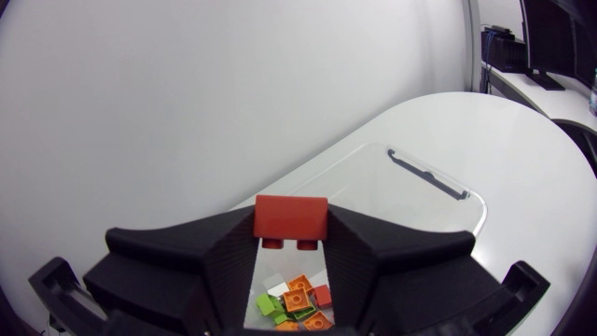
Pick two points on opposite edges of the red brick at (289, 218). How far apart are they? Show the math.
Actual size ~ 1.9 cm
Edge pixels: (289, 239), (291, 196)
Size in pixels = sqrt((291 - 289)**2 + (239 - 196)**2) = 43 px
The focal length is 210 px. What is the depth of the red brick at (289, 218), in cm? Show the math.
Distance from the camera = focal length * actual size / size in pixels = 210 * 1.9 / 43 = 9.3 cm
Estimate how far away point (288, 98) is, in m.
0.486
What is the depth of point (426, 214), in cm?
22.6
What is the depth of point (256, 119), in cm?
46.5
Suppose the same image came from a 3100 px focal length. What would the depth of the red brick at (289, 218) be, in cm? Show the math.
Distance from the camera = focal length * actual size / size in pixels = 3100 * 1.9 / 43 = 137.0 cm
